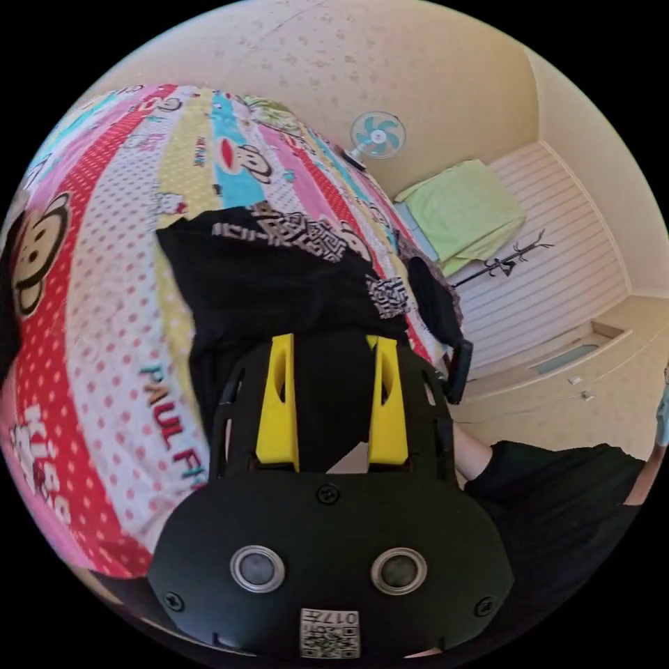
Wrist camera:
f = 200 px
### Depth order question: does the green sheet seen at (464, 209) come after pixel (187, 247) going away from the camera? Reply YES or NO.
YES

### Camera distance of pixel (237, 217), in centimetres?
approximately 21.9 centimetres

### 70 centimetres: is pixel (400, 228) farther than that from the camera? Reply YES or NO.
YES

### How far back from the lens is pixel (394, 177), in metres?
approximately 1.533 metres

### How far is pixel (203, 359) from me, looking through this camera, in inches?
approximately 5.9 inches

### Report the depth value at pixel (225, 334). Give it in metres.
approximately 0.167 metres

